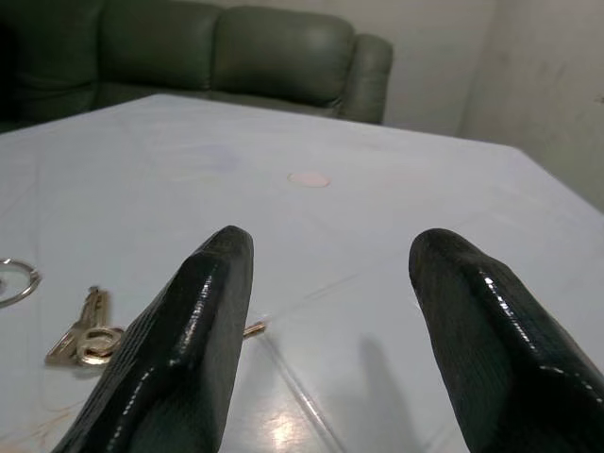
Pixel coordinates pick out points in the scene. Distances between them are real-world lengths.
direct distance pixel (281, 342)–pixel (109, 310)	4.0 in
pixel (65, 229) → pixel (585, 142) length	36.3 in
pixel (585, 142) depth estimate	31.1 in
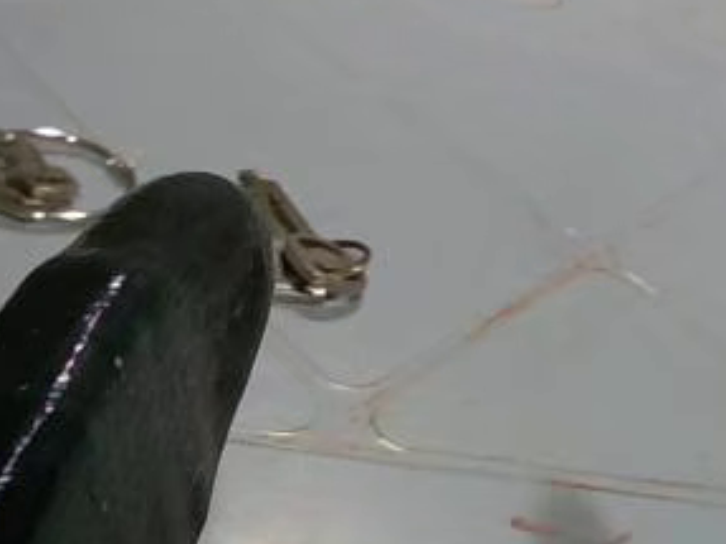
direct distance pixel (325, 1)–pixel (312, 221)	7.7 in
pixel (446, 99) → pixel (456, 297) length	5.2 in
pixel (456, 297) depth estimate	10.6 in
